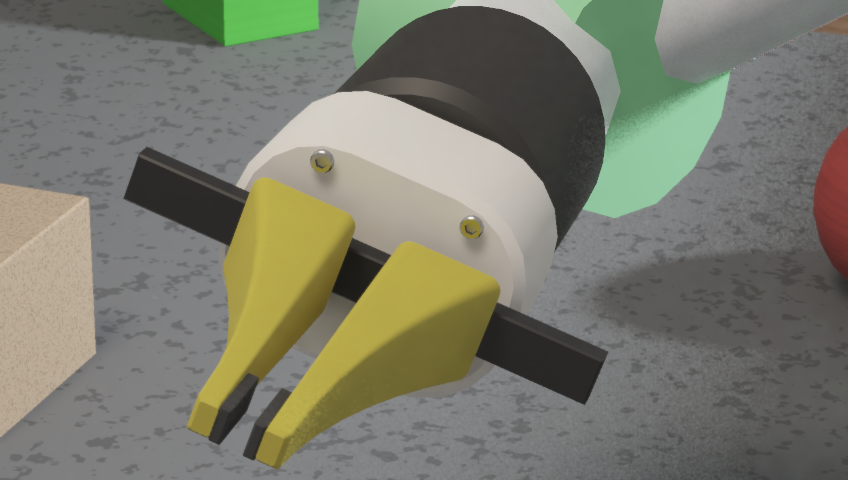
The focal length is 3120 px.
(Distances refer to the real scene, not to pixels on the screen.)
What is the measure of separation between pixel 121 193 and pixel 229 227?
0.542 m

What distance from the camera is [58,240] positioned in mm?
1016

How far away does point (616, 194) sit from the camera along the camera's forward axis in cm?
79.5

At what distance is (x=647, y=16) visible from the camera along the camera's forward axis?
30.81 inches

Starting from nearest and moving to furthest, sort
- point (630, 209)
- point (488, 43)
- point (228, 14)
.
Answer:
point (488, 43) → point (630, 209) → point (228, 14)

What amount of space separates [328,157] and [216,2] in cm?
69.8

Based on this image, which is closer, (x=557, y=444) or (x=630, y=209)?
(x=630, y=209)

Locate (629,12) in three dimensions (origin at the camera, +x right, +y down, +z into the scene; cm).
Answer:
(5.1, -5.7, 77.8)

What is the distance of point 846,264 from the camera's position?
3.521 ft

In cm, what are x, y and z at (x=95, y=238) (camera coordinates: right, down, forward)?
(-12.1, -0.1, 114.7)

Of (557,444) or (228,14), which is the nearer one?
(557,444)

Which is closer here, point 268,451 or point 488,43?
point 268,451

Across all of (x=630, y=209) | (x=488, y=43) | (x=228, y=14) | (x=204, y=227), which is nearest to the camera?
(x=204, y=227)

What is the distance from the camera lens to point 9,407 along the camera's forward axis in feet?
3.284

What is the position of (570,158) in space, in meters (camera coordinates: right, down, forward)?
(0.033, -0.018, 0.703)

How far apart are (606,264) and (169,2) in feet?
1.081

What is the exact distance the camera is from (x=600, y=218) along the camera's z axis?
1.165 metres

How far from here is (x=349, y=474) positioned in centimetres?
97.7

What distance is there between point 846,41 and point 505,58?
66.0cm

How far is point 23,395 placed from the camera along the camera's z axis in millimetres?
1009

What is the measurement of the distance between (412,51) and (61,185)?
1.678ft

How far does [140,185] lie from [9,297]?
34.7 centimetres

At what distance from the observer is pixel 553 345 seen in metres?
0.641
